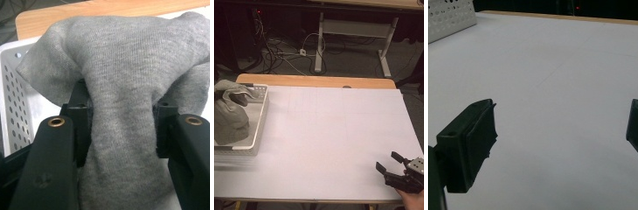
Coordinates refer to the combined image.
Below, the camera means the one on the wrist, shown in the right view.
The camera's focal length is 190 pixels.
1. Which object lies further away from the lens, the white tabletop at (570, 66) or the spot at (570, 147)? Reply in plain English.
Of the white tabletop at (570, 66) and the spot at (570, 147), the one with the larger depth is the white tabletop at (570, 66).
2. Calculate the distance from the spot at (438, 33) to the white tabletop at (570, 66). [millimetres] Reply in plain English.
As the crow flies, the spot at (438, 33) to the white tabletop at (570, 66) is 334 mm.
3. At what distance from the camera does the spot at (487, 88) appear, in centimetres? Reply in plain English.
The spot at (487, 88) sits 26.7 cm from the camera.
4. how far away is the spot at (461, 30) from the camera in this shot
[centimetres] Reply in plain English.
The distance between the lens and the spot at (461, 30) is 49.6 cm.
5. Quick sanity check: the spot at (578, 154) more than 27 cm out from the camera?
no
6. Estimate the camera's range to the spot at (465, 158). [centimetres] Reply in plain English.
Relative to the camera, the spot at (465, 158) sits at a depth of 6.8 cm.
